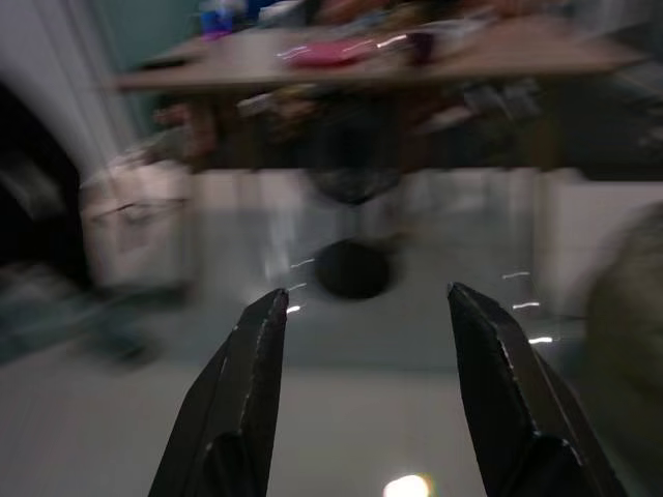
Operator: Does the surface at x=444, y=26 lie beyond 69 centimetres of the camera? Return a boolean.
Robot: true
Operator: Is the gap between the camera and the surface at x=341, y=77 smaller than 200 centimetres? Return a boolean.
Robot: true
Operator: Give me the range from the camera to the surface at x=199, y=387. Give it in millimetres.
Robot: 77 millimetres
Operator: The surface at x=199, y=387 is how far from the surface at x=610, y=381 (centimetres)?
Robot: 99.3 centimetres
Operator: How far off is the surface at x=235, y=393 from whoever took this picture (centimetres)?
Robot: 7.3 centimetres
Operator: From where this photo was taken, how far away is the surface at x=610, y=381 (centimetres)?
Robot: 84.1 centimetres
